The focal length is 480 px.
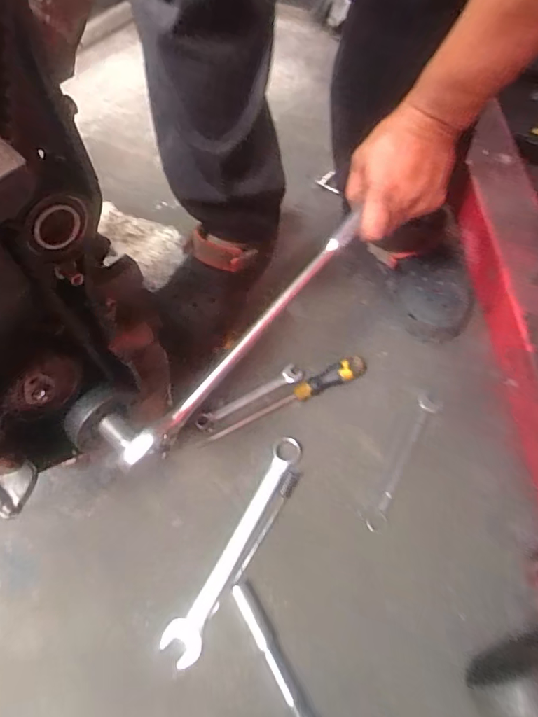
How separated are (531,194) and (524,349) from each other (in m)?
0.20

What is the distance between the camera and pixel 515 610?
21.96 inches

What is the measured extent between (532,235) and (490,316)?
9.8 cm

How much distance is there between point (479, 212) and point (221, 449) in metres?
0.46

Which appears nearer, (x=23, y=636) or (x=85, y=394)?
(x=85, y=394)

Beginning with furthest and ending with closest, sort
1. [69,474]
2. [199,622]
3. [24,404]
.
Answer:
[69,474]
[199,622]
[24,404]

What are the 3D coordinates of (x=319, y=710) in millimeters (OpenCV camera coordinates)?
(55, 381, 516)

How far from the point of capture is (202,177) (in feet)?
2.02

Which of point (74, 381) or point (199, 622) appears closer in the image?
point (74, 381)

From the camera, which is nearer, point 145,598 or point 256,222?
point 145,598

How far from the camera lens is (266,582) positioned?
22.51 inches

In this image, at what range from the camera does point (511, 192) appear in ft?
1.88

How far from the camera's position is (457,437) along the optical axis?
0.65 metres

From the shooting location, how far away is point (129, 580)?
58.2 centimetres

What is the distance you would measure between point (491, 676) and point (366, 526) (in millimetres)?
192

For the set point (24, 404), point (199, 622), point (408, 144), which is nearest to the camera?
point (24, 404)

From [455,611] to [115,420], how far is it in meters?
0.45

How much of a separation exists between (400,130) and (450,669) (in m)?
0.55

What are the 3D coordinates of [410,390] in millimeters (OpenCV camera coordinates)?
(198, 45, 670)

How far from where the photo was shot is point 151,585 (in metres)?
0.58

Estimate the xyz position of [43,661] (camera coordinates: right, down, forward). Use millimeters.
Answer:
(-262, 353, 555)

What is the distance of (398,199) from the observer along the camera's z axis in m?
0.43

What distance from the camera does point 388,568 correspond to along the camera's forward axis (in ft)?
1.86
